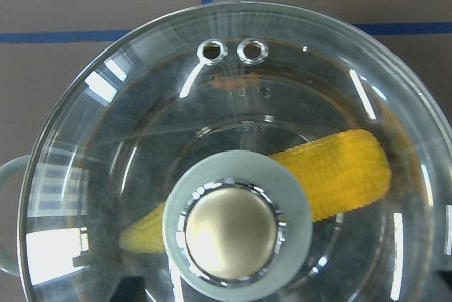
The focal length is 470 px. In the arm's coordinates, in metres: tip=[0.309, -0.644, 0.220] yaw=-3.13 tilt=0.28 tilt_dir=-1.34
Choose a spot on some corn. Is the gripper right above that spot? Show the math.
Corn: at (341, 170)
Spot straight below the gripper: (285, 263)
Gap right in the picture ≈ 0.036 m
Gap up in the picture ≈ 0.044 m
Picture right, in the arm's axes = (cos(yaw), sin(yaw)) = (cos(-3.13), sin(-3.13)) = (-1.000, -0.012)
Picture up, in the arm's axes = (-sin(yaw), cos(yaw)) = (0.012, -1.000)
Move = gap right × picture right + gap up × picture up = 0.036 × (-1.000, -0.012) + 0.044 × (0.012, -1.000) = (-0.035, -0.044) m
Target = tip + move = (0.309, -0.644) + (-0.035, -0.044) = (0.274, -0.688) m
Distance to move = √((-0.035)² + (-0.044)²) = 0.056 m
Lined up (within 0.02 m)? 0.056 ≥ 0.02, so no
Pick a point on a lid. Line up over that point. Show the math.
Lid: at (222, 85)
Spot straight below the gripper: (285, 263)
Gap right in the picture ≈ -0.039 m
Gap up in the picture ≈ 0.102 m
Picture right, in the arm's axes = (cos(yaw), sin(yaw)) = (cos(-3.13), sin(-3.13)) = (-1.000, -0.012)
Picture up, in the arm's axes = (-sin(yaw), cos(yaw)) = (0.012, -1.000)
Move = gap right × picture right + gap up × picture up = -0.039 × (-1.000, -0.012) + 0.102 × (0.012, -1.000) = (0.040, -0.102) m
Target = tip + move = (0.309, -0.644) + (0.040, -0.102) = (0.349, -0.746) m
Distance to move = √(0.040² + (-0.102)²) = 0.110 m
Lined up to begin with (within 0.02 m)? 0.110 ≥ 0.02, so no
